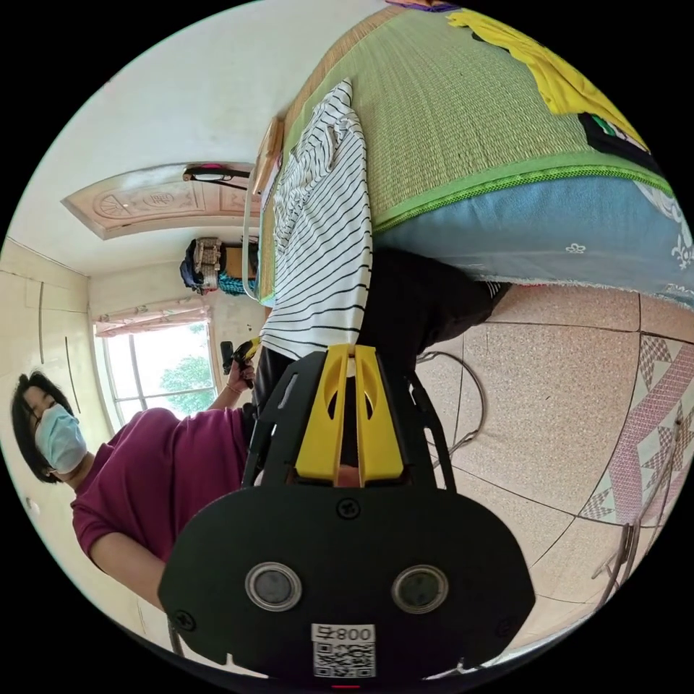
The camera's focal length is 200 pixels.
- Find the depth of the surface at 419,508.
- around 4.4 centimeters
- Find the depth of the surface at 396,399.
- around 8.3 centimeters
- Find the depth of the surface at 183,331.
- around 266.8 centimeters
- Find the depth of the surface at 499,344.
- around 61.5 centimeters
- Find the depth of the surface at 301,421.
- around 7.3 centimeters
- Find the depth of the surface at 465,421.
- around 75.3 centimeters
